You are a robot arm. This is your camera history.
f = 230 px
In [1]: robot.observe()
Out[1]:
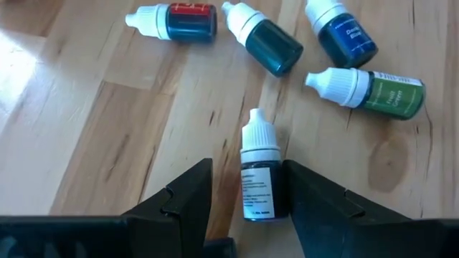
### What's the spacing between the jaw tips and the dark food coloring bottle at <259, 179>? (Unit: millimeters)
14 millimetres away.

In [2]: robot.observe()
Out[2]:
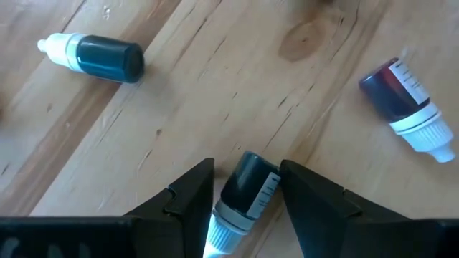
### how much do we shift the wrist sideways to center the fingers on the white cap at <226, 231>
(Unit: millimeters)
Just about 12 millimetres left.

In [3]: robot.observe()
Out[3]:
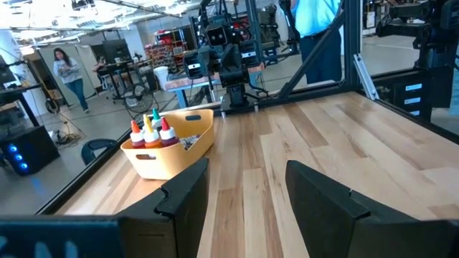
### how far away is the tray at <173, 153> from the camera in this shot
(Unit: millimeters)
It's roughly 433 millimetres from the lens.

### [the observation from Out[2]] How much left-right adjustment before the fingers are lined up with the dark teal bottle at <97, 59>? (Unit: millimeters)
Estimate: 66 millimetres left.

